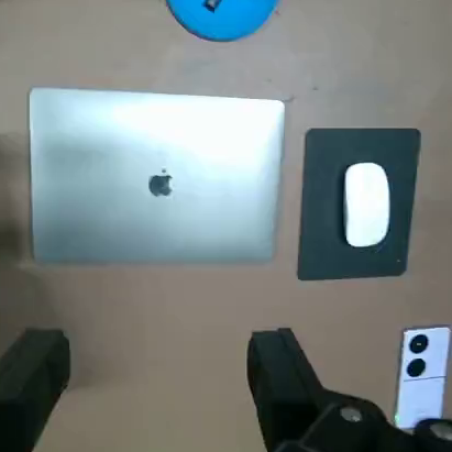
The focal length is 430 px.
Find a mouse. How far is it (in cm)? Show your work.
Pixel: (365, 204)
Endpoints: (367, 163), (367, 246)
Span in the image = 246 - 163 = 83 px
Actual span ~ 11.3 cm
Distance from the camera = focal length * actual span / span in the image = 430 * 11.3 / 83 = 58.5 cm
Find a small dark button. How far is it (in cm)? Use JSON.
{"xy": [212, 1], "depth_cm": 46.4}
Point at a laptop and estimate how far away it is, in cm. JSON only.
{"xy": [156, 178], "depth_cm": 52.5}
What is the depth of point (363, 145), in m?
0.558
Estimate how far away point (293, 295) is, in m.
0.588
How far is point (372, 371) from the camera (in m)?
0.631
